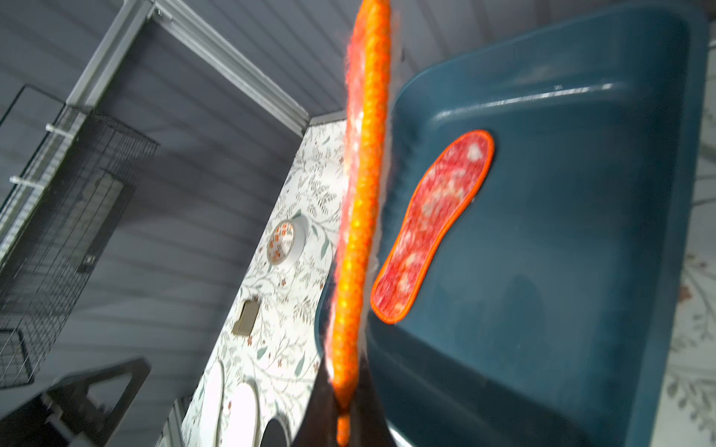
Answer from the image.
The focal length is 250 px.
Measured from the camera, the farther of point <593, 99> and point <622, 40> is point <593, 99>.
For point <325, 300> versus point <183, 109>, closer to the camera is point <325, 300>.
The camera is separated from point <598, 301> by 191 millimetres.
Point <402, 431> lies at roughly 188 millimetres from the camera.
In this image, the depth of point <59, 431> is roughly 196 millimetres.
The distance of point <325, 300> from point <183, 109> is about 508 millimetres.
